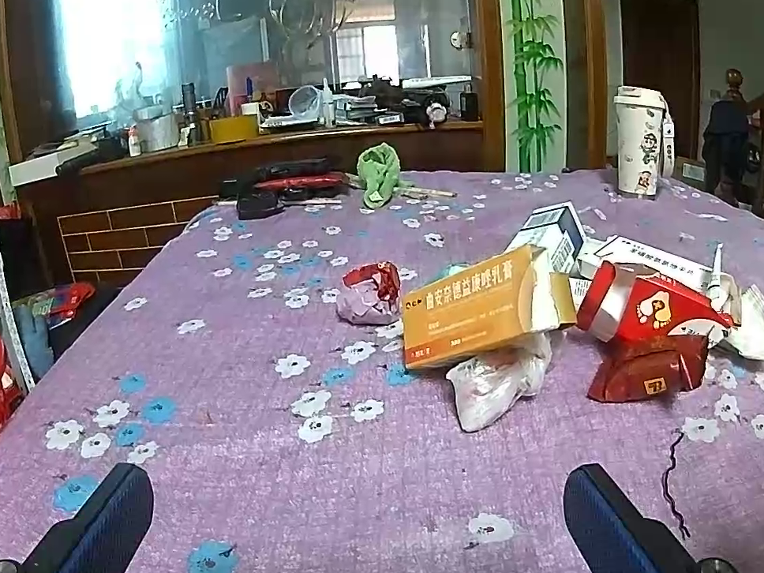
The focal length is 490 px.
### What's the real length of the orange medicine box, longest dimension? (Unit: m) A rough figure will do.
0.11 m

